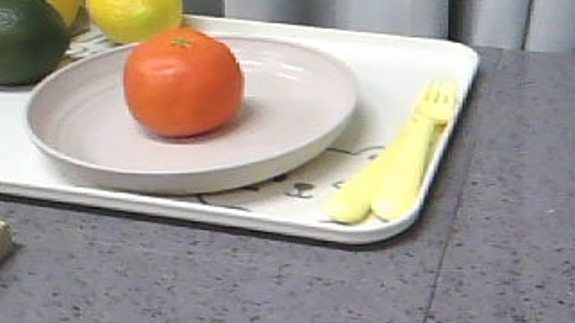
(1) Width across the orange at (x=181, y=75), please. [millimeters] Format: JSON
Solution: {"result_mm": 68}
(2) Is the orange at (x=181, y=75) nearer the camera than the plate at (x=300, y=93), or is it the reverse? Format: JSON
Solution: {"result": "orange"}
